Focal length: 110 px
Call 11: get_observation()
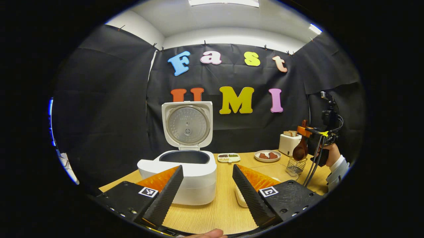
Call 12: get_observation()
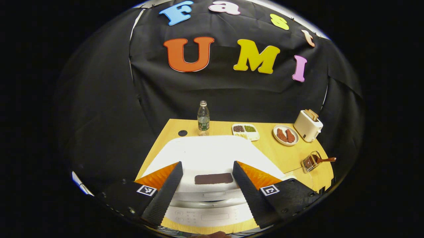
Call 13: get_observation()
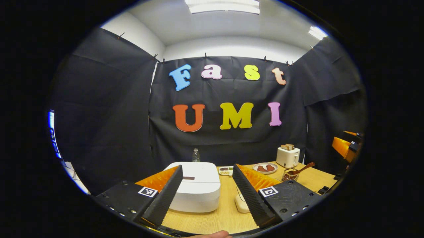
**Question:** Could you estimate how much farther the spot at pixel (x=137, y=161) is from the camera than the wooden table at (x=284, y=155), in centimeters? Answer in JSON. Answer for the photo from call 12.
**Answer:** {"value_cm": 28.3}

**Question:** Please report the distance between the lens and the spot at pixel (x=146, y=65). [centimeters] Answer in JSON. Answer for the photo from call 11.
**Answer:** {"value_cm": 85.3}

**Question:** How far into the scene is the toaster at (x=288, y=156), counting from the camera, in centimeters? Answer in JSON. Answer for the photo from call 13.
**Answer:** {"value_cm": 60.6}

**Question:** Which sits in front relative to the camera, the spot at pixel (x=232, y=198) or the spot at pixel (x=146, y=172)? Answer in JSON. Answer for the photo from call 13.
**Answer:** {"value": "spot at pixel (x=232, y=198)"}

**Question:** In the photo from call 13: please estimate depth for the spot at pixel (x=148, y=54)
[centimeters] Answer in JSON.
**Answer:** {"value_cm": 85.3}

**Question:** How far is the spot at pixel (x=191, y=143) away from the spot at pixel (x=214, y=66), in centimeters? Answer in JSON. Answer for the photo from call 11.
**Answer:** {"value_cm": 93.5}

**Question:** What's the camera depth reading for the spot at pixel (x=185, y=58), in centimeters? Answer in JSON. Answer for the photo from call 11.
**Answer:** {"value_cm": 97.7}

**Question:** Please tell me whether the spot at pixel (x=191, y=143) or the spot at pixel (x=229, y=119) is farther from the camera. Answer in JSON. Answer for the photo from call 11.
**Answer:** {"value": "spot at pixel (x=229, y=119)"}

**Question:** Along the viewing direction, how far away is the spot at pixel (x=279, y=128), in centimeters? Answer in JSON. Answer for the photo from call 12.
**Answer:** {"value_cm": 65.2}

